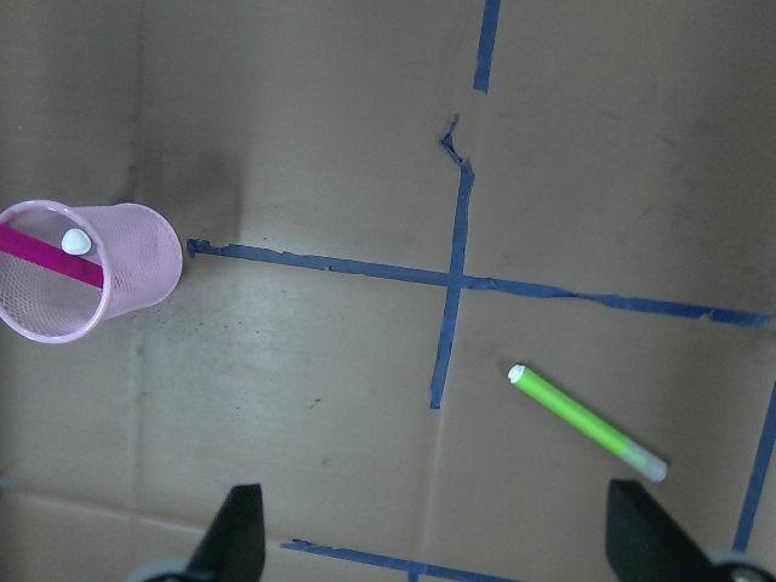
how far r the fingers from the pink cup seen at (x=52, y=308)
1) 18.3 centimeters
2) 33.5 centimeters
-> 2
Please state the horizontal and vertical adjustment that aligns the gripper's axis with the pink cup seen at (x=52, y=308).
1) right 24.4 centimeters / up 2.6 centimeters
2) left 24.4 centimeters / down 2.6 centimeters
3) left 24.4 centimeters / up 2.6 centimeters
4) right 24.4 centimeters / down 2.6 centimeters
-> 3
